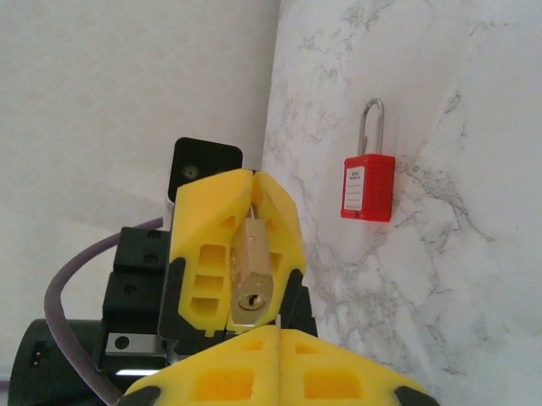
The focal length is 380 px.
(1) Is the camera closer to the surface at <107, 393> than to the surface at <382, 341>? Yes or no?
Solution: Yes.
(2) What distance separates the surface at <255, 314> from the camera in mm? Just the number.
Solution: 115
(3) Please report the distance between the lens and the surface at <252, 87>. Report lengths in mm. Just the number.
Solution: 703
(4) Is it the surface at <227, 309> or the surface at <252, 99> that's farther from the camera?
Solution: surface at <252, 99>
